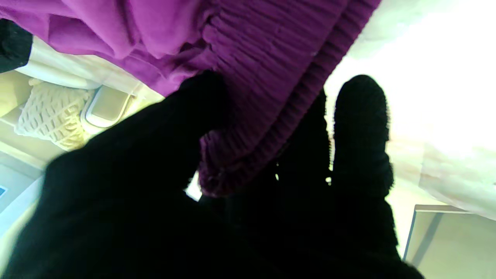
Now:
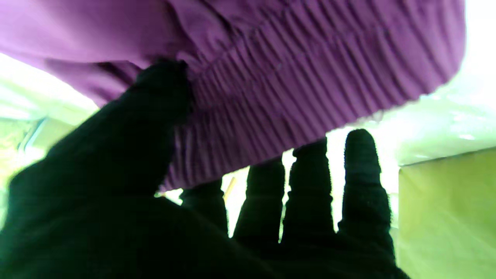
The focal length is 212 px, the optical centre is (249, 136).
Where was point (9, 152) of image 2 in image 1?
[71, 120]
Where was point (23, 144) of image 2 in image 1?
[82, 112]
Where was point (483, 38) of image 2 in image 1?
out of view
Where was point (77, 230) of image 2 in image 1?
on the gripper
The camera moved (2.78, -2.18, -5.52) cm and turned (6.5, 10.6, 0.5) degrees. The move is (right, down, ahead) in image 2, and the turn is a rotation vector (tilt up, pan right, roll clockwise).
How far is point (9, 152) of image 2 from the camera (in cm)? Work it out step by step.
Match in image 1: (71, 120)
Lens distortion: too large to triangulate
Estimated depth ≈ 51.8 cm
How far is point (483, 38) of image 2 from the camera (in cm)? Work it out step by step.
Match in image 1: out of view, so can't triangulate
Estimated depth ≈ 6.9 cm
